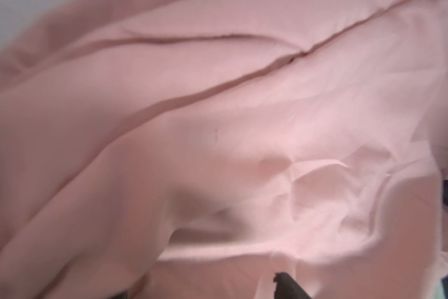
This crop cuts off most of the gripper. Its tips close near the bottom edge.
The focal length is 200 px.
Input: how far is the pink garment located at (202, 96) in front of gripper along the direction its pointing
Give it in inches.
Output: 1.5 inches forward.
